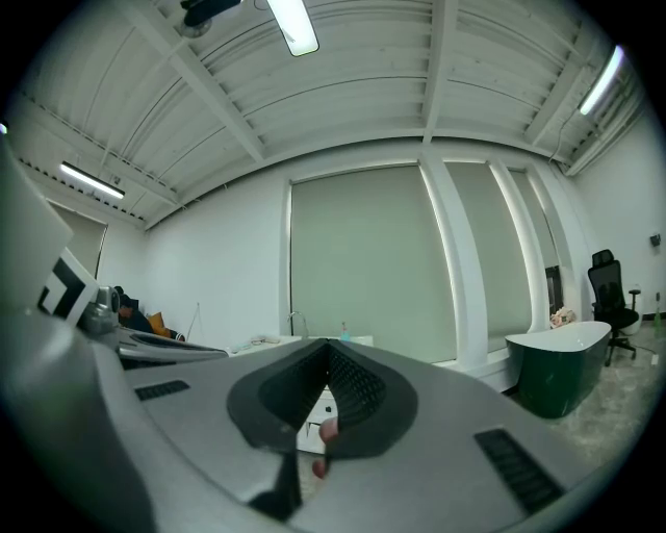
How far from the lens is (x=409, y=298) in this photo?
1252 millimetres

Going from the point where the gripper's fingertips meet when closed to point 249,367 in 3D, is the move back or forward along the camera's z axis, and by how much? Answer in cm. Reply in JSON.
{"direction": "back", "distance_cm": 5.1}

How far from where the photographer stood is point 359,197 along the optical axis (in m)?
1.53

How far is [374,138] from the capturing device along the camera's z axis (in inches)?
52.37

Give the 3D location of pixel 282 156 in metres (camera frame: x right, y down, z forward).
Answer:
(-0.550, -1.171, 1.479)

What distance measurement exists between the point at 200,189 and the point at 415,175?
278.7cm

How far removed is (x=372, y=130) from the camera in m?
1.25

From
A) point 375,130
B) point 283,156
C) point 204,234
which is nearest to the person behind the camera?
point 375,130

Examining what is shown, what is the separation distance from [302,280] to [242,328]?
747 millimetres

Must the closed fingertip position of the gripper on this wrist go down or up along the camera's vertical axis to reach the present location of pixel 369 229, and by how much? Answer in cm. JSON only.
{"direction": "up", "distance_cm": 37.8}

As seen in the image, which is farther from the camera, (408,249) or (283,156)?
(283,156)

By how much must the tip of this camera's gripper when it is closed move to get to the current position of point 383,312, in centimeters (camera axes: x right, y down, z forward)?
(43.8, 36.6, 116.9)

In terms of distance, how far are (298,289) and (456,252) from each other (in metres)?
1.45

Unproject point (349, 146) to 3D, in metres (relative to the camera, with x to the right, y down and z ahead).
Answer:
(0.180, -1.307, 1.503)

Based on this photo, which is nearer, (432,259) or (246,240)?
(432,259)

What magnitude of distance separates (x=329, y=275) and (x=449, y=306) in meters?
1.11

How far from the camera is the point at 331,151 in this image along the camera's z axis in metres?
1.54

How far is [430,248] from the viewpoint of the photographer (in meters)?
1.29

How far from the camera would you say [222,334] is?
1366 mm

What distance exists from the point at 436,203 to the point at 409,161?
1.972 feet

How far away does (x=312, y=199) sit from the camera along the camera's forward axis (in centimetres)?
164.7

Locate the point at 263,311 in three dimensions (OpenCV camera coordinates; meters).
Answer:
(-0.620, 0.430, 1.311)

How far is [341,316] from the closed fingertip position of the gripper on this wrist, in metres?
1.31

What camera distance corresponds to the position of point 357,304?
133.6 cm

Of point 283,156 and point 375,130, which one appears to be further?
point 283,156

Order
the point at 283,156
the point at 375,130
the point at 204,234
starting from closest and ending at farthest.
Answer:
the point at 375,130 → the point at 283,156 → the point at 204,234

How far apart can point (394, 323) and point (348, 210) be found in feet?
3.75
